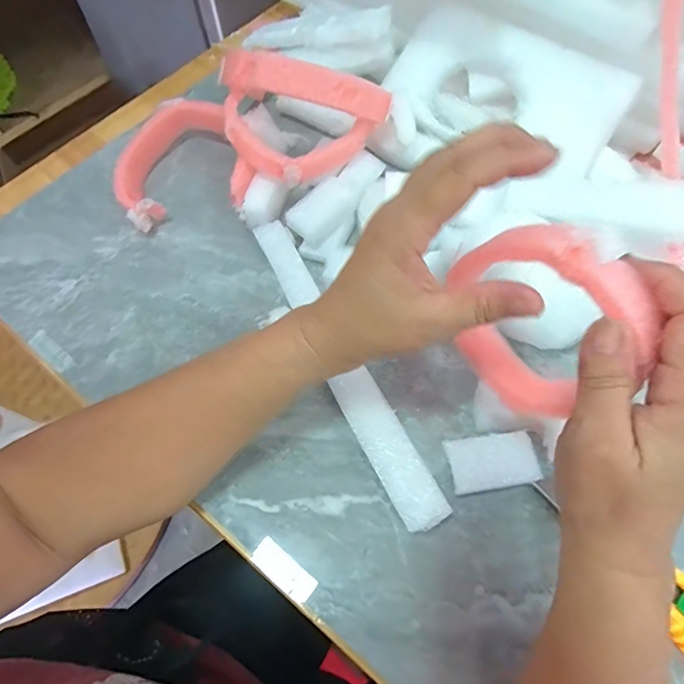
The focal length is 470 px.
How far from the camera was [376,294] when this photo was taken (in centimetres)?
21.2

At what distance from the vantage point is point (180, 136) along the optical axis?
1.428ft

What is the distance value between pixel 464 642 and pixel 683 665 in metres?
0.118

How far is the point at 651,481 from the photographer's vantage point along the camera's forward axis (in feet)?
0.575

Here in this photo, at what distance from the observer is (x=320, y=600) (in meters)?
0.268

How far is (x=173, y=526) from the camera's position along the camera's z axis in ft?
3.078

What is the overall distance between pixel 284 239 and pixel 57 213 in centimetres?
20.9

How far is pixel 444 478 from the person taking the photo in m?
0.298

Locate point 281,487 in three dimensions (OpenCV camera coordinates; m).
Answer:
(-0.039, 0.093, 0.299)

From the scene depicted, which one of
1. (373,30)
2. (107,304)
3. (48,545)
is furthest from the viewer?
(373,30)

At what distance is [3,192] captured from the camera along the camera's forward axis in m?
0.442

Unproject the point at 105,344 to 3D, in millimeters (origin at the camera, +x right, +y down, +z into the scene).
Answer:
(-179, 2, 352)

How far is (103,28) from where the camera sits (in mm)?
1057

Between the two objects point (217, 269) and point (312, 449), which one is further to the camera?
point (217, 269)

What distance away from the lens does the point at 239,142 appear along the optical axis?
37.1 cm

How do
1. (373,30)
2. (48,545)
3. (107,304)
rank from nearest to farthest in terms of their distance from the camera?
(48,545)
(107,304)
(373,30)

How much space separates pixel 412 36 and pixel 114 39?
3.187 feet

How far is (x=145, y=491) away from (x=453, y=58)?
42.5 cm

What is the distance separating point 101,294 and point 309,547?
10.01 inches

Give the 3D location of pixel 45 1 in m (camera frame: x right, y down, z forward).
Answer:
(-0.671, -0.770, 1.055)

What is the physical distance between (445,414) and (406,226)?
0.530 feet

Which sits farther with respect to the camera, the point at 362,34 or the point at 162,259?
the point at 362,34
